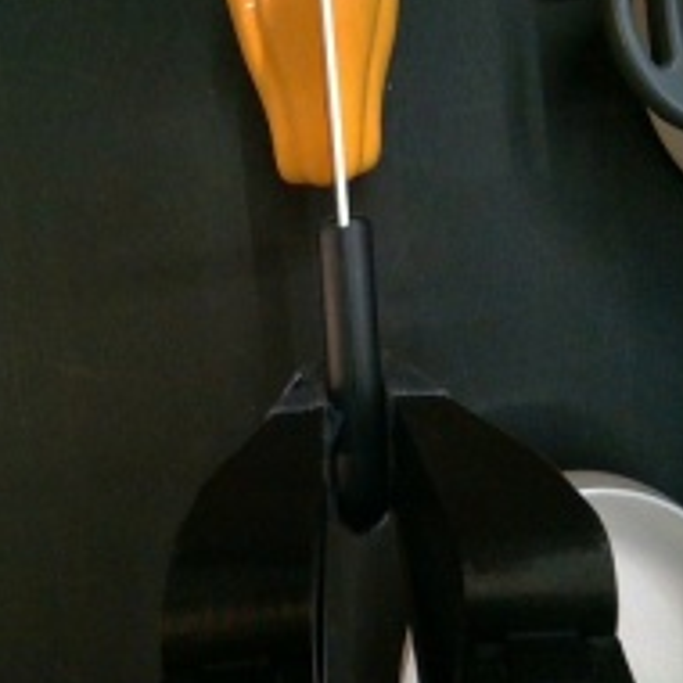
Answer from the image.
[request] Work out how far the spot at (x=666, y=224) is from the camera's viewpoint. [mm] A rough figure will do. Just the number.
[reply] 205
[request] Guess how far the spot at (x=497, y=48) is from the lens. [mm] A rough figure will do. Just the number.
[reply] 203
[request] Give me the depth of the spot at (x=102, y=310). [mm] A rough figure will do. Just the number.
[reply] 208
[request] What's the camera depth reading for the spot at (x=346, y=30) in mm? A rough figure will do. Just the number.
[reply] 157
[request] For my depth test, please say which of the spot at (x=170, y=19) and the spot at (x=497, y=674) is the farther object.
[reply] spot at (x=170, y=19)
[request] Please tell me the depth of the spot at (x=224, y=551) as seen from the camera. [mm] A rough figure will do. Just the number.
[reply] 74
